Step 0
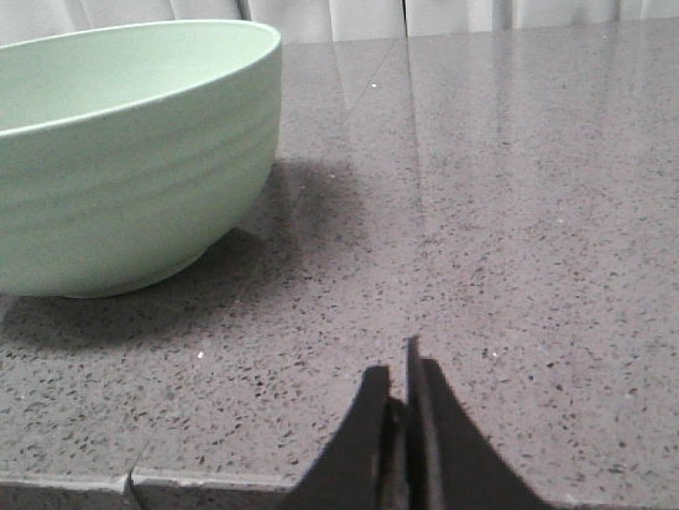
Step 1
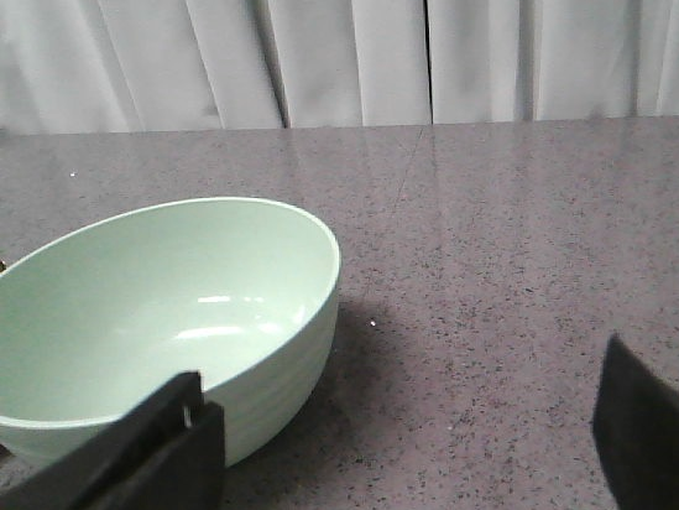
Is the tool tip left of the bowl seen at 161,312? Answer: No
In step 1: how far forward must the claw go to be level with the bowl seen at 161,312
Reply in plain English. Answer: Around 26.9 cm forward.
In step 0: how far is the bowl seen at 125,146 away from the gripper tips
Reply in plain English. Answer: The gap is 14.8 cm.
